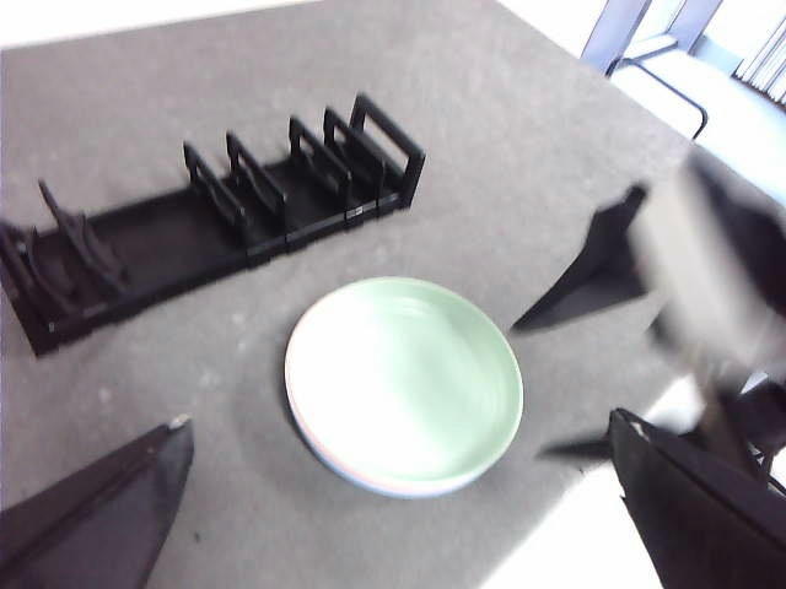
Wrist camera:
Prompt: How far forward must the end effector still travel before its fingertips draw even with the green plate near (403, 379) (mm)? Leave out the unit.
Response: 348

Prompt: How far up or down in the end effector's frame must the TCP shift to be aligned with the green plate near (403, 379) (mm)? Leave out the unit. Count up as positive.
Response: -182

